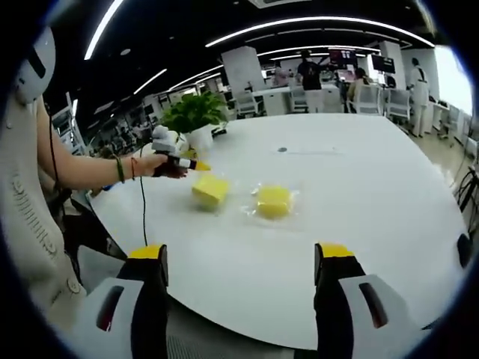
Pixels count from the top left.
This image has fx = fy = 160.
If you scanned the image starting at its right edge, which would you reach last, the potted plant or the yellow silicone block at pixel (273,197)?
The potted plant
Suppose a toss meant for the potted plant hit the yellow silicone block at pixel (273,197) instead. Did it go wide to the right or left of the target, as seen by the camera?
Right
